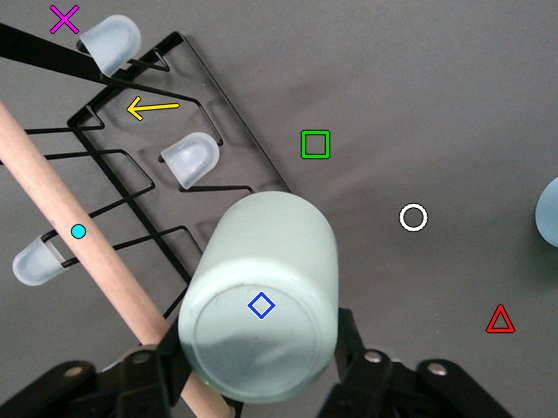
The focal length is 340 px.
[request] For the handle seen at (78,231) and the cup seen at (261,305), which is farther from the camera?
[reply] the handle
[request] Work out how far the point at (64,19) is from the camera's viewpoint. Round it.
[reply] around 29cm
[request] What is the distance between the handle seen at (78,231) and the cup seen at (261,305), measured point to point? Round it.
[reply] around 9cm
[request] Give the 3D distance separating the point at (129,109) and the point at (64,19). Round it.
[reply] around 9cm
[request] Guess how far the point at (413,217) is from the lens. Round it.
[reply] around 31cm
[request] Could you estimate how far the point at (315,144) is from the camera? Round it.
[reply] around 30cm
